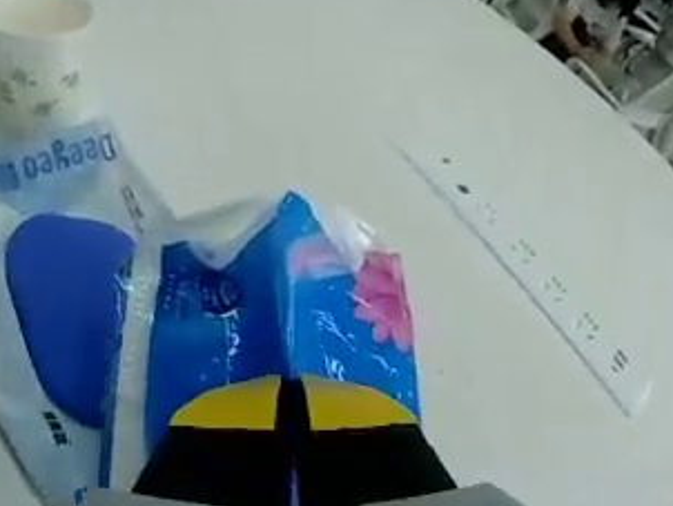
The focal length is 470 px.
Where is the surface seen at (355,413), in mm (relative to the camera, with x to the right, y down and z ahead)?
(5, 35, 99)

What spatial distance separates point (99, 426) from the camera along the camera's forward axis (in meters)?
0.172

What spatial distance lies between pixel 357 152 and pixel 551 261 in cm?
18.7

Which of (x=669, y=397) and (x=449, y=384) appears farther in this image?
(x=669, y=397)

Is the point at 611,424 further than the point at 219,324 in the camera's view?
Yes

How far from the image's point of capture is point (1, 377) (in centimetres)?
16.2

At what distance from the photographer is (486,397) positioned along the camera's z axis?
0.265 metres

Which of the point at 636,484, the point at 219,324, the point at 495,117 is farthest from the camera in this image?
the point at 495,117

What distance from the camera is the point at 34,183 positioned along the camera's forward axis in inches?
8.69

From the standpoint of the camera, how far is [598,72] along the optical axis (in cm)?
184.7

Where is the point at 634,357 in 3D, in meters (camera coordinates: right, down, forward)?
(0.250, 0.097, 0.334)

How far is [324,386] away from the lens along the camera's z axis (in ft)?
0.369

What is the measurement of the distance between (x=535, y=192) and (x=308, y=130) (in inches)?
9.11

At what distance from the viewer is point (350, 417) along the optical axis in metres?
0.097

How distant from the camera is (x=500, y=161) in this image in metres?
0.437

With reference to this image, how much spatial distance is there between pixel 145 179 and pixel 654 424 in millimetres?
411

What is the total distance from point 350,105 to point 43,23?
0.265 metres
